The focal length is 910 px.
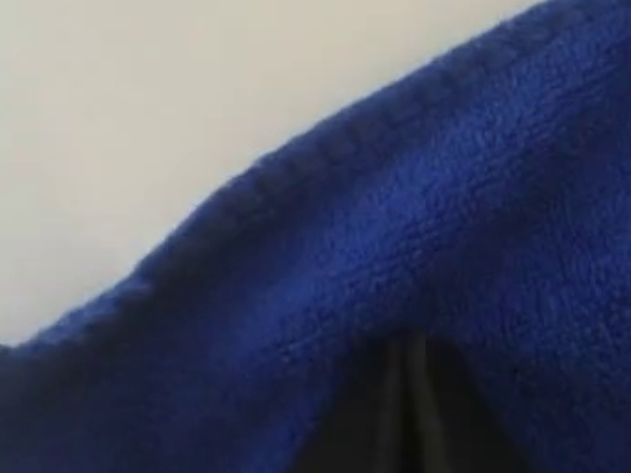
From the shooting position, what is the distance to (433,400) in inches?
3.88

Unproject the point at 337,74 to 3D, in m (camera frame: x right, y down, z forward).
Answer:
(0.003, -0.023, 0.127)

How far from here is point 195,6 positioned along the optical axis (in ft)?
0.429

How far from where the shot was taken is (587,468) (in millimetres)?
116

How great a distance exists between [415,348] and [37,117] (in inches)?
2.57

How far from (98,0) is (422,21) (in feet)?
0.155

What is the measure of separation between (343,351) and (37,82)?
61mm

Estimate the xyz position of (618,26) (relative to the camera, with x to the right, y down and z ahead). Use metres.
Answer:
(0.038, -0.026, 0.110)

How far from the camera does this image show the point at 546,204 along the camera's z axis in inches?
4.48

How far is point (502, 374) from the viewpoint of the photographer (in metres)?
0.116

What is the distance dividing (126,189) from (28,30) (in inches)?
1.09

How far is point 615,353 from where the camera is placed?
0.373 feet

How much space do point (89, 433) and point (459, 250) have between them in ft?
0.178

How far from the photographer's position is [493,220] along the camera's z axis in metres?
0.113

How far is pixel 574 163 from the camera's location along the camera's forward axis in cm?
11.3

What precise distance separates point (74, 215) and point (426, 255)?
53 mm

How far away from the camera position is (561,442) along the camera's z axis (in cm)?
11.6

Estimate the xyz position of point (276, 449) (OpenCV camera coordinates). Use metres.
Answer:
(-0.005, 0.027, 0.119)
